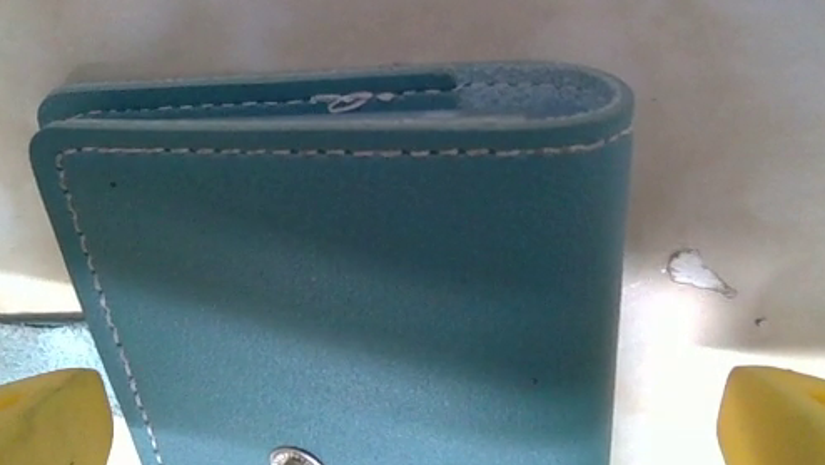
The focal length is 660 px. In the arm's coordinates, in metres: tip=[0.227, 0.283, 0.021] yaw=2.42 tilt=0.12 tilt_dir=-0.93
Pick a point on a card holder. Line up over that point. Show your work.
Card holder: pixel (346, 276)
Going straight down, the gripper lands at: (415, 399)
Gap right in the picture ≈ -0.007 m
Gap up in the picture ≈ 0.025 m
Picture right, in the arm's axes = (cos(yaw), sin(yaw)) = (cos(2.42), sin(2.42)) = (-0.751, 0.661)
Picture up, in the arm's axes = (-sin(yaw), cos(yaw)) = (-0.661, -0.751)
Move = gap right · picture right + gap up · picture up = -0.007 · (-0.751, 0.661) + 0.025 · (-0.661, -0.751) = (-0.011, -0.023) m
Goal = tip + move = (0.227, 0.283) + (-0.011, -0.023) = (0.216, 0.260) m
Distance to move = √((-0.011)² + (-0.023)²) = 0.025 m
Lined up before the move (within 0.02 m)? 0.025 ≥ 0.02, so no
